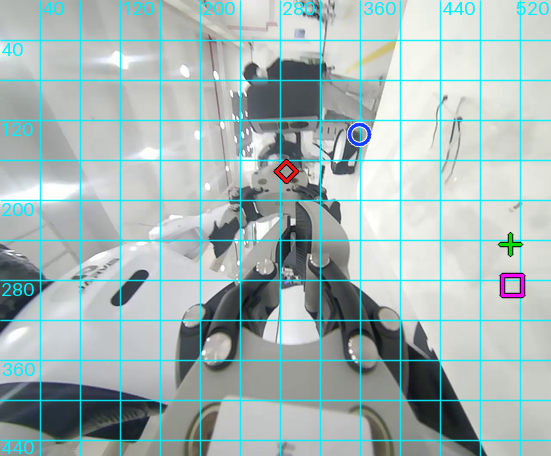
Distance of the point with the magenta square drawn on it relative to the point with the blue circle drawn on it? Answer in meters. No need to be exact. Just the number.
3.0

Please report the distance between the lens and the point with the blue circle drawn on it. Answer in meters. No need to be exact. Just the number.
2.8

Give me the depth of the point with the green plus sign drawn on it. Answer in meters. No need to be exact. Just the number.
0.2

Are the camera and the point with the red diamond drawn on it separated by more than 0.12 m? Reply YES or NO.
YES

